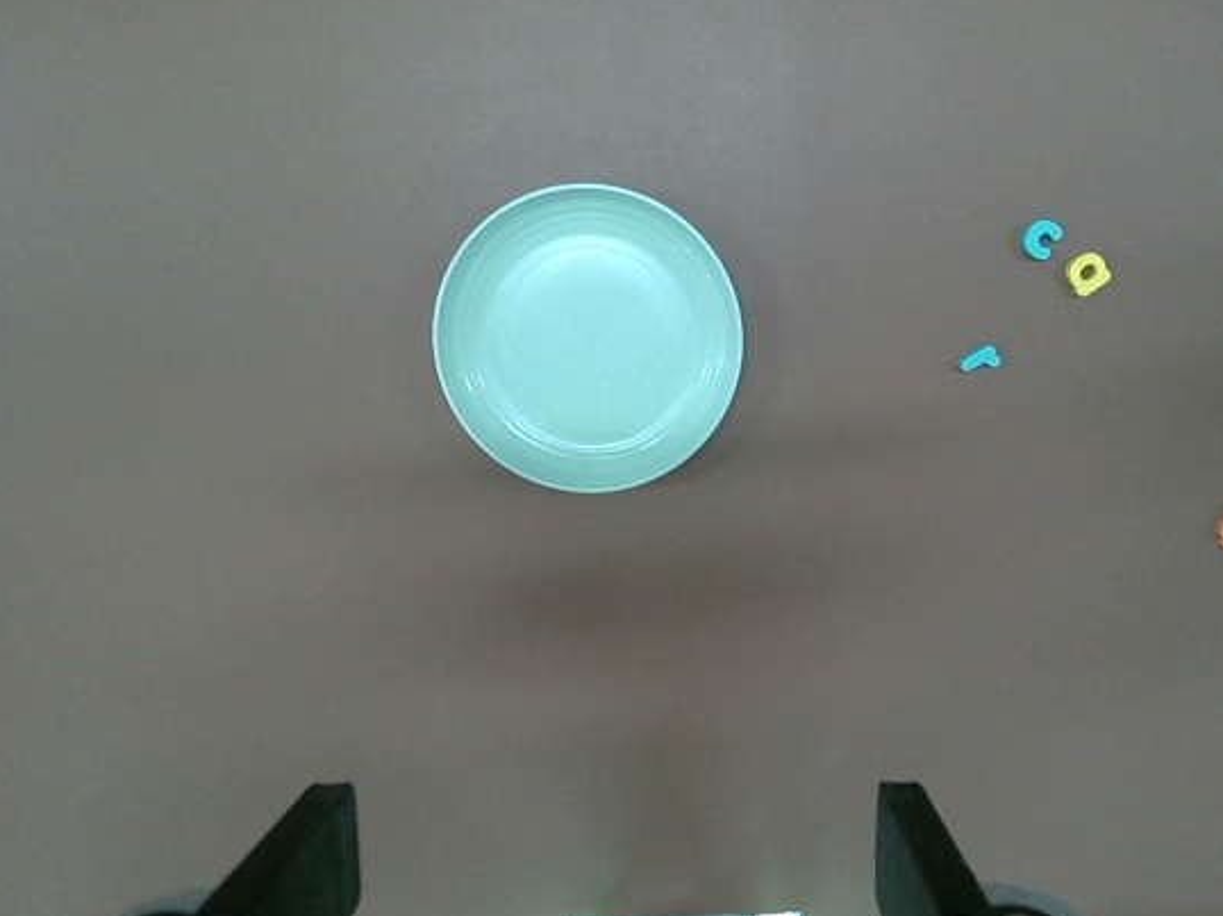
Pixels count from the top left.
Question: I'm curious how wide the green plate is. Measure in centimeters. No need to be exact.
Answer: Around 20 cm, I'd say.

